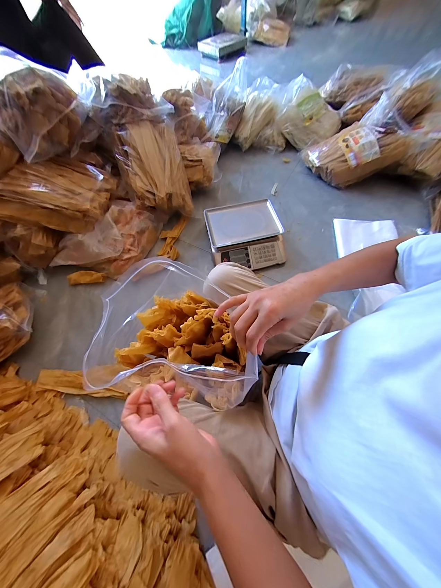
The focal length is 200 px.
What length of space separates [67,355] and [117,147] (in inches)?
37.22

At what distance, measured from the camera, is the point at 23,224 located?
802 millimetres

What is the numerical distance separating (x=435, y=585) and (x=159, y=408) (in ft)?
0.770

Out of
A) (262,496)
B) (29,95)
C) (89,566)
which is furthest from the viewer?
(29,95)

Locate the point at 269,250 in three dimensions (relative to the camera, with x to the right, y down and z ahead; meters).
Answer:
(0.219, -0.194, 0.887)

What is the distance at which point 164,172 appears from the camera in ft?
2.902

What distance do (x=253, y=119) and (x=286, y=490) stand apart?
166.8cm

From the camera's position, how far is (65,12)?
112.9 centimetres

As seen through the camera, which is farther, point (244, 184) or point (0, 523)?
point (244, 184)

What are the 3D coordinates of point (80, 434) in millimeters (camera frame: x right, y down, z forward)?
(-461, 463, 647)

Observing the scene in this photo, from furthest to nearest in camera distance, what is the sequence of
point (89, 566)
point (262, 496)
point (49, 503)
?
point (49, 503)
point (89, 566)
point (262, 496)

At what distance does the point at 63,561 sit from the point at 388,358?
28.12 inches

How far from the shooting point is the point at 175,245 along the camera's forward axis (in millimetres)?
971

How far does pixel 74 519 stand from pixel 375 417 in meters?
0.672

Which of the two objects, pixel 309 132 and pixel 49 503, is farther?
pixel 309 132

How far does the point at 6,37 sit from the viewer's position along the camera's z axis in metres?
1.097

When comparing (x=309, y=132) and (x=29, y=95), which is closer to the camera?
(x=29, y=95)

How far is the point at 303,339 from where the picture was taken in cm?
42.9

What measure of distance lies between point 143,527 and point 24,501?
0.920ft

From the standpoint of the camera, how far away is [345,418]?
20.4 centimetres

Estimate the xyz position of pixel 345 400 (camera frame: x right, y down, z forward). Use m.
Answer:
(0.135, 0.115, 0.213)

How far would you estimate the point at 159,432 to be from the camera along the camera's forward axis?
227 mm

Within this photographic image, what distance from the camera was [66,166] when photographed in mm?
869
